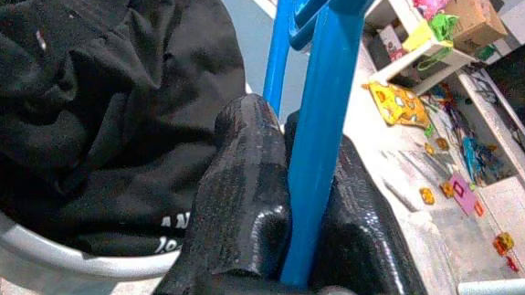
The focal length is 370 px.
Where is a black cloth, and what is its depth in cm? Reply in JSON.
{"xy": [93, 89], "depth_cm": 23.3}
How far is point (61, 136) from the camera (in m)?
0.228
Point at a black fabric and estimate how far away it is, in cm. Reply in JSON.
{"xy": [228, 206], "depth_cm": 5.9}
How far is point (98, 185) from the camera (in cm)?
26.0
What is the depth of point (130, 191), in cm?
27.0
